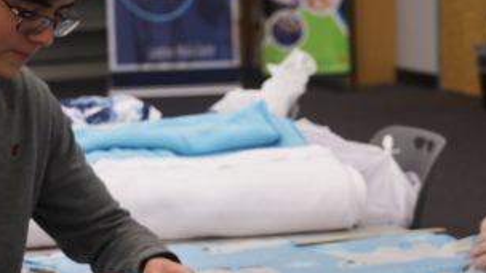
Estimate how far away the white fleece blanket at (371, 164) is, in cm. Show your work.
Opposite edges: (295, 121), (410, 225)
Physical size ≈ 37.8 cm
Size in the image = √((410 - 295)² + (225 - 121)²) = 155 px
Focal length ≈ 1150 px
Depth = focal length × physical size / size in the image = 1150 × 37.8 / 155 = 280.5 cm
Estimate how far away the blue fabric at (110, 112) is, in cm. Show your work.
Opposite edges: (66, 114), (155, 107)
Physical size ≈ 24.1 cm
Size in the image = √((155 - 66)² + (114 - 107)²) = 89 px
Depth = focal length × physical size / size in the image = 1150 × 24.1 / 89 = 311.4 cm
